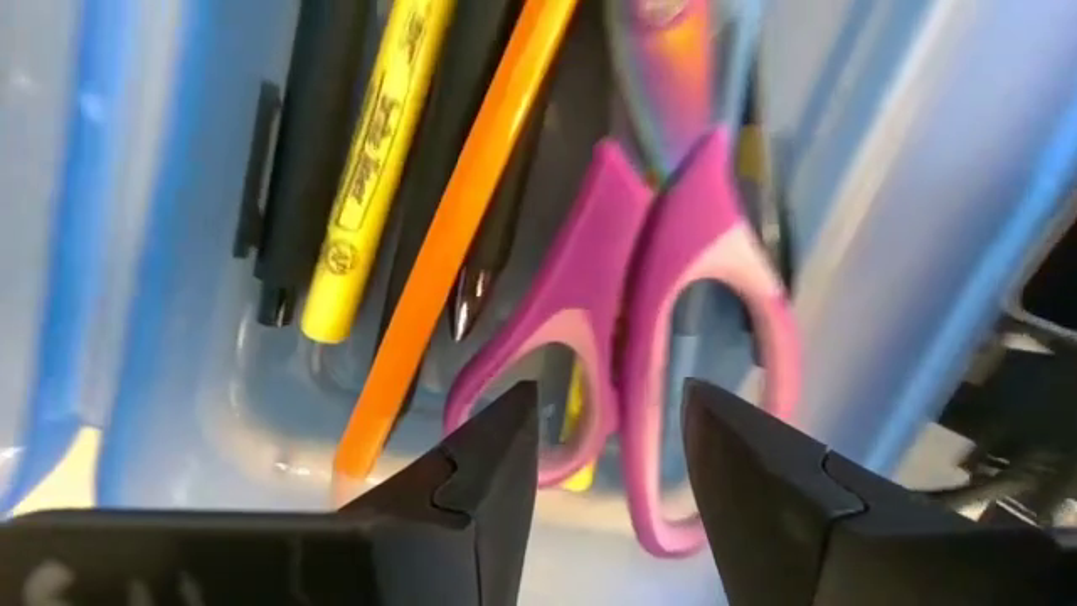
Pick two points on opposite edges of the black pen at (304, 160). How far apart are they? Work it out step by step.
Real span ≈ 1.6 cm
Opposite edges: (253, 148), (341, 169)
Span in the image = √((341 - 253)² + (169 - 148)²) = 90 px
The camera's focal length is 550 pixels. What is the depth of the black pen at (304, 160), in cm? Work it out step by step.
Depth = focal length · real span / span in the image = 550 · 1.6 / 90 = 9.8 cm
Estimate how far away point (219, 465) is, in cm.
11.5
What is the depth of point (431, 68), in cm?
9.5
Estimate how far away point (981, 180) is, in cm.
14.5
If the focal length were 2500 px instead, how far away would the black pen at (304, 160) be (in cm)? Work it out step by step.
Depth = focal length · real span / span in the image = 2500 · 1.6 / 90 = 44.4 cm
